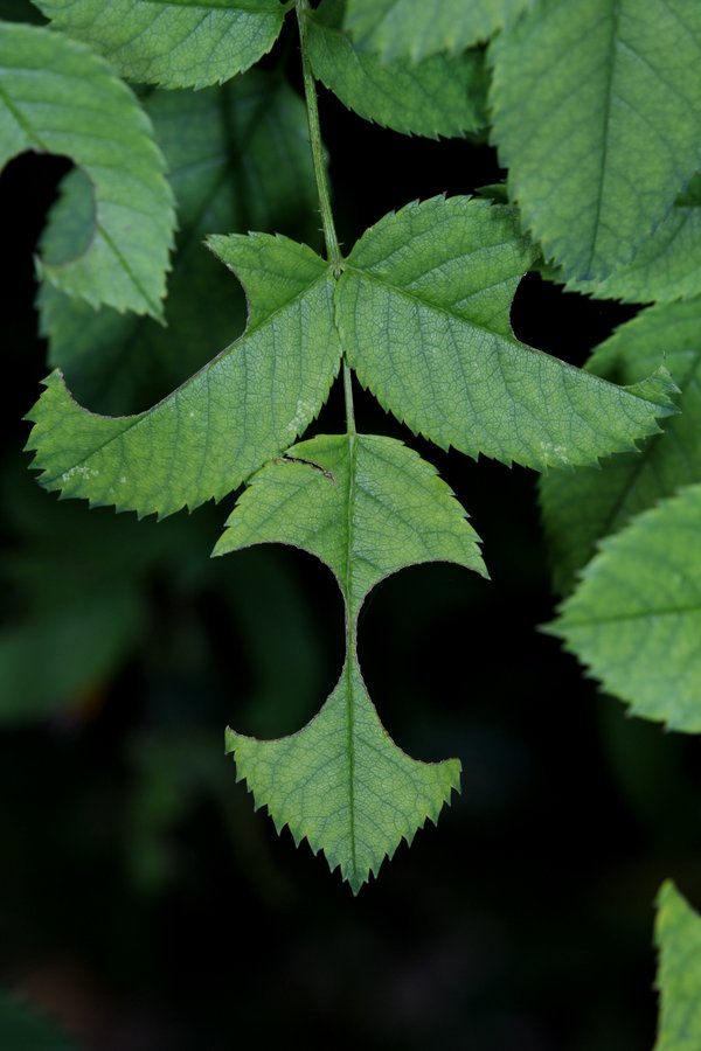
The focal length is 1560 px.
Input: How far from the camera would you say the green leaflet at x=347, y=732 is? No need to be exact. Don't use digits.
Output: Seventeen centimetres
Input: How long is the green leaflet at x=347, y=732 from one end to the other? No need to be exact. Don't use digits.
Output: Five centimetres
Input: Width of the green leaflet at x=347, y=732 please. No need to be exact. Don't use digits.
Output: Three centimetres
